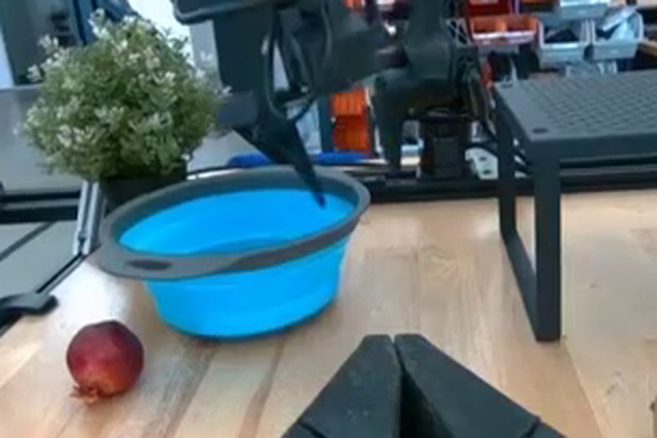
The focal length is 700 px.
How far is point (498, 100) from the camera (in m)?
0.552
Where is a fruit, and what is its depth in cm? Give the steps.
Location: (106, 354)
Edges: (69, 371), (141, 347)
Span in pixels = sqrt((141 - 69)**2 + (371 - 347)**2) = 76 px
Actual span ~ 4.5 cm
Depth = focal length * actual span / span in pixels = 700 * 4.5 / 76 = 41.4 cm
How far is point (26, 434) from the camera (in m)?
0.414
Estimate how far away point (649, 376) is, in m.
0.407
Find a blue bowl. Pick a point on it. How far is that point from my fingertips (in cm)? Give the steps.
Where the fingertips would meet: at (389, 361), depth ~ 10.9 cm
Blue bowl: at (248, 292), depth ~ 45.4 cm
Forward = object depth - fingertip depth = 45.4 - 10.9 = 34.5 cm
Right of the fingertips ~ -5.8 cm
Down from the fingertips ~ 1.4 cm
Total distance = sqrt(forward**2 + right**2 + down**2) = sqrt(34.5**2 + (-5.8)**2 + 1.4**2) = 35.0 cm
